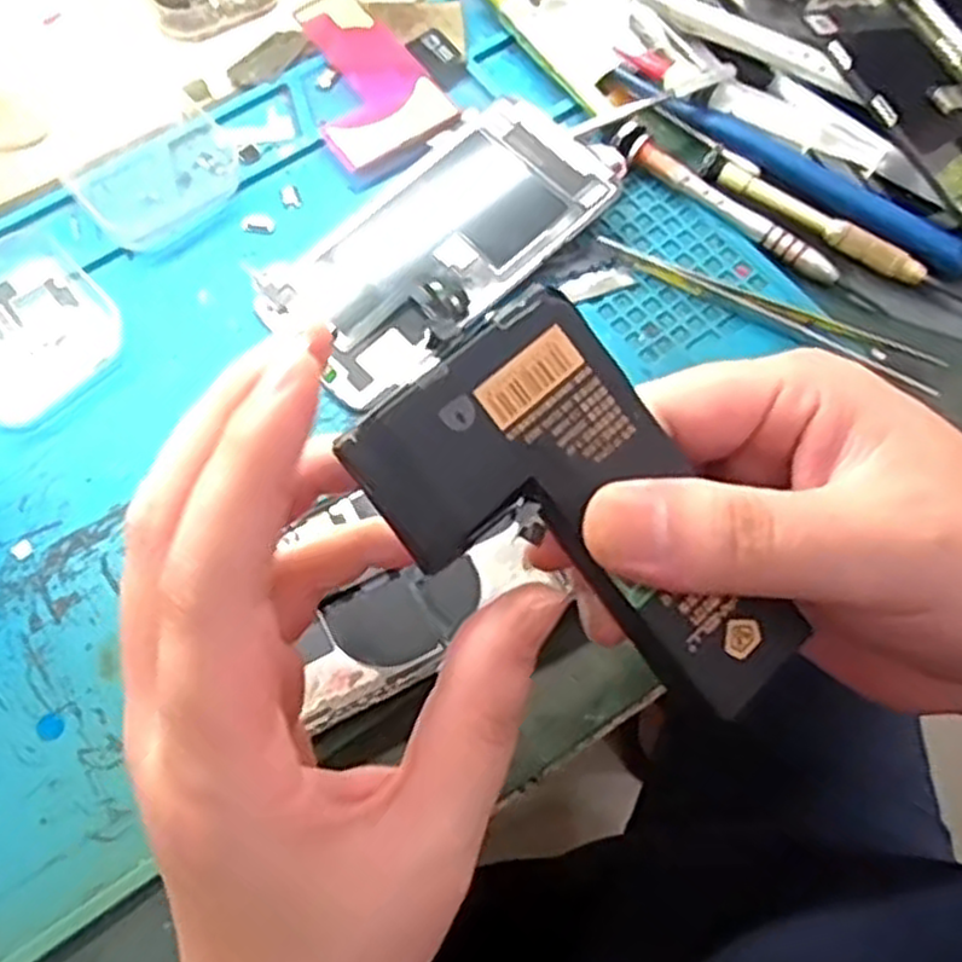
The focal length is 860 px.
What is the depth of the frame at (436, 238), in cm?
33.3
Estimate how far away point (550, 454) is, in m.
0.176
